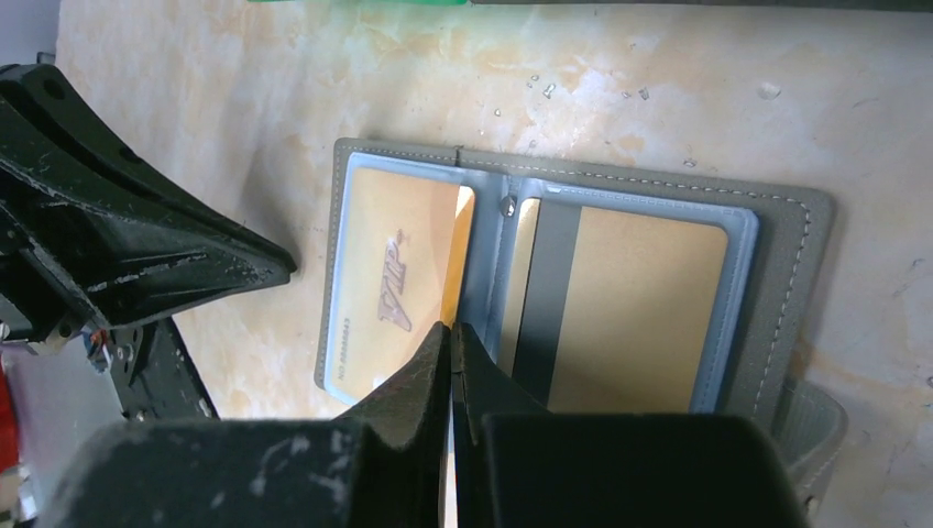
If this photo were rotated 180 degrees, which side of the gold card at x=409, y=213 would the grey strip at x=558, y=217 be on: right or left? left
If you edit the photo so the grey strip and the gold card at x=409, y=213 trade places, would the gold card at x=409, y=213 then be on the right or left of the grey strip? right
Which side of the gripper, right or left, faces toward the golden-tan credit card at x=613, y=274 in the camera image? right
